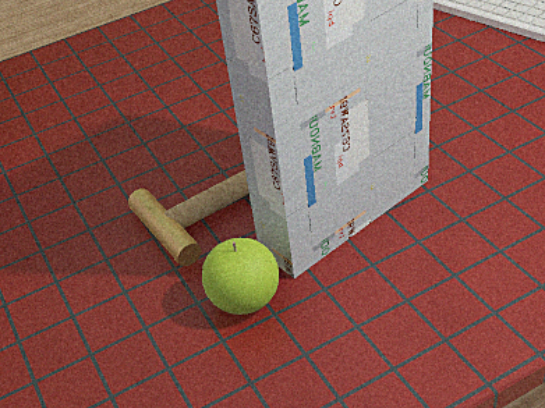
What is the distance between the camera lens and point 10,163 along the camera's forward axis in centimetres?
92.7

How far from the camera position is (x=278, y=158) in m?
0.64

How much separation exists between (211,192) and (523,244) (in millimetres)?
313

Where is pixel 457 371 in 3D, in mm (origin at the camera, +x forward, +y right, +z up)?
(640, 152, -138)

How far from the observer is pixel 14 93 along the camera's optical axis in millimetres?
1047

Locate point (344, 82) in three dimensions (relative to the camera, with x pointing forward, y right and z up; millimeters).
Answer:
(651, 61, 102)

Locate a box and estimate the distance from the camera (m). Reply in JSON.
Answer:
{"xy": [332, 70], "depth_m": 0.633}

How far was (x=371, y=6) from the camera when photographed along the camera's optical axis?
0.63m

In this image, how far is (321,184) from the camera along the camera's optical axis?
2.280 feet

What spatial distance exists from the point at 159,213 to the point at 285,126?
8.59 inches

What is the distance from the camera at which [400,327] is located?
2.230 ft

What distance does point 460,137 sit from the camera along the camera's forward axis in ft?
2.85

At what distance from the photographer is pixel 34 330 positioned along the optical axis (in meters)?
0.72
